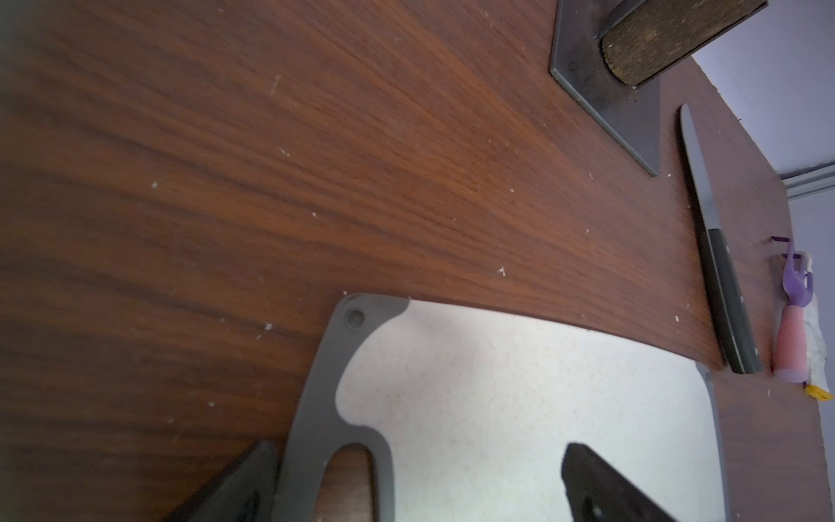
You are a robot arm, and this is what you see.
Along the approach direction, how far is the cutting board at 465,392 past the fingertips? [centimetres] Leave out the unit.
3.5

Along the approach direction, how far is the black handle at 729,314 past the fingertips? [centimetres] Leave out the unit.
16.5

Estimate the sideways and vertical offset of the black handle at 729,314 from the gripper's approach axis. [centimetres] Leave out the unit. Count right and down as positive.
[+28.7, +6.0]

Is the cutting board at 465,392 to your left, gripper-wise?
no

